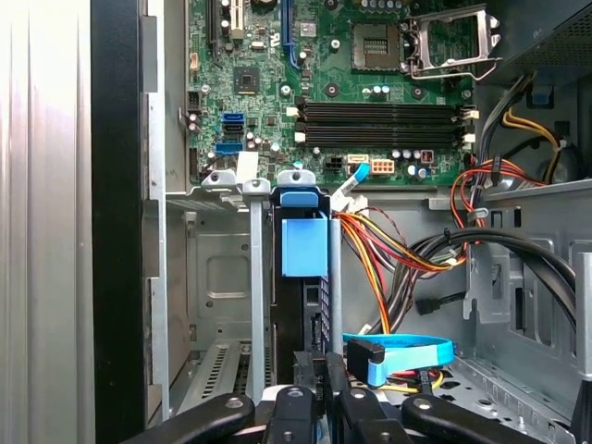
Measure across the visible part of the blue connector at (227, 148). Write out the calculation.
Actual size ≈ 2.3 cm
Edge pixels: (215, 148), (242, 149)
Size in the image = √((242 − 215)² + (149 − 148)²) = 27 px
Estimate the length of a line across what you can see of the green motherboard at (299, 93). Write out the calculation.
Actual size ≈ 24.4 cm
Edge pixels: (188, 93), (471, 93)
Size in the image = 471 − 188 = 283 px
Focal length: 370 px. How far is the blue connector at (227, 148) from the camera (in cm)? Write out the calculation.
Depth = focal length × actual size ÷ size in the image = 370 × 2.3 ÷ 27 = 31.5 cm
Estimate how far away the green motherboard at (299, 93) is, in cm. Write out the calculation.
Depth = focal length × actual size ÷ size in the image = 370 × 24.4 ÷ 283 = 31.9 cm
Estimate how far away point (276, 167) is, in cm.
30.8
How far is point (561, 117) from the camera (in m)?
0.337
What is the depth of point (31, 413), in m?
0.310
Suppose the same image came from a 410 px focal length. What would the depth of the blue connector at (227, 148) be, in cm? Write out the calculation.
Depth = focal length × actual size ÷ size in the image = 410 × 2.3 ÷ 27 = 34.9 cm
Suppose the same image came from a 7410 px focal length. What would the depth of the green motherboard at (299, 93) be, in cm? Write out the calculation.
Depth = focal length × actual size ÷ size in the image = 7410 × 24.4 ÷ 283 = 638.9 cm
